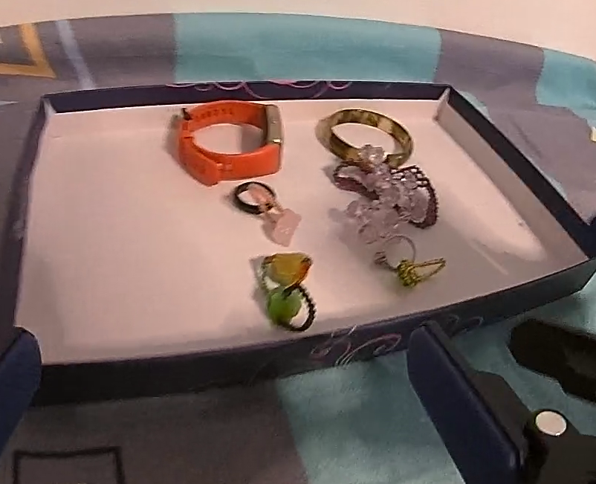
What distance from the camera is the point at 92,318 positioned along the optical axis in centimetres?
17.3

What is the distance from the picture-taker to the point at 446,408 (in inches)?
3.76

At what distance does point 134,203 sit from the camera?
0.734 feet

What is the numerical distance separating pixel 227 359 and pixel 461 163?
23.5 cm

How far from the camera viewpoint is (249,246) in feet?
0.72

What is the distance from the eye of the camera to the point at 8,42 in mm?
271

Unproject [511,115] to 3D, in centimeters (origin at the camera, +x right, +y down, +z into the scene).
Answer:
(20.0, -10.9, 37.6)

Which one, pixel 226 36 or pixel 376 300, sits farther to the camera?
pixel 226 36

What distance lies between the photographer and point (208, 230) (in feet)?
0.72

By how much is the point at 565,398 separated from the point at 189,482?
173 millimetres

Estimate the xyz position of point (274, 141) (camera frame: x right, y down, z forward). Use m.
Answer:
(-0.012, -0.055, 0.246)

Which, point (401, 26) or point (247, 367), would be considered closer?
point (247, 367)

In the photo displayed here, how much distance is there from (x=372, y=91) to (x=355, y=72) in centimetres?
8.8

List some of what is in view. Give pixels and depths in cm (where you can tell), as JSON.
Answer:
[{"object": "pink charm", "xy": [264, 204], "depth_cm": 23.4}, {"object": "orange watch", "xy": [230, 149]}, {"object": "yellowish bangle", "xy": [368, 134]}, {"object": "small yellow-green ring", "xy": [412, 268]}, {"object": "shallow box lid", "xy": [368, 346], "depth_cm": 17.4}]

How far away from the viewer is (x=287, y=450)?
6.08 inches

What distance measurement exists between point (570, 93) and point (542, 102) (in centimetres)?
6.1

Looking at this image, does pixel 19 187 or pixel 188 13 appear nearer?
pixel 19 187

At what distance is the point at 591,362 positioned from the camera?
108mm
